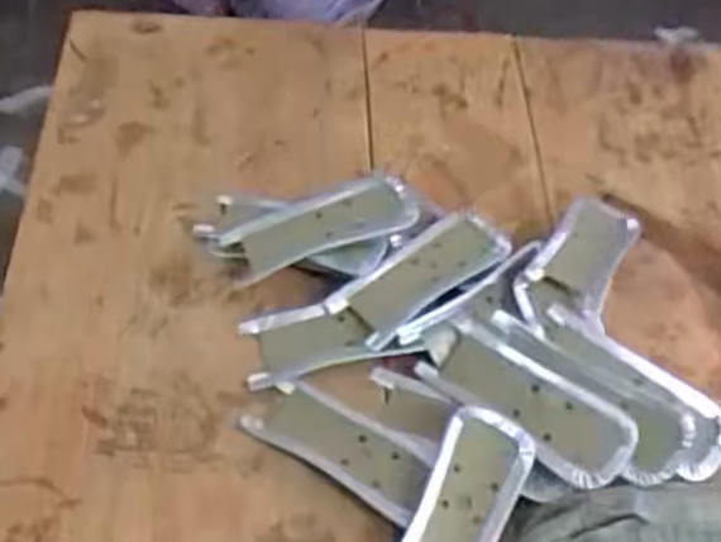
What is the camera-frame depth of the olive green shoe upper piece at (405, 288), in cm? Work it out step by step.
Edges: (365, 340), (509, 239)
Real span across the line of sight ~ 10.7 cm
Span in the image = sqrt((509 - 365)**2 + (340 - 239)**2) = 176 px
Focal length ~ 930 px
Distance = focal length * real span / span in the image = 930 * 10.7 / 176 = 56.5 cm
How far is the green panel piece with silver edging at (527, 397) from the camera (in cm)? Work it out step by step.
Edges: (433, 334), (626, 469)
Real span across the line of sight ~ 13.1 cm
Span in the image = sqrt((626 - 433)**2 + (469 - 334)**2) = 236 px
Distance = focal length * real span / span in the image = 930 * 13.1 / 236 = 51.6 cm
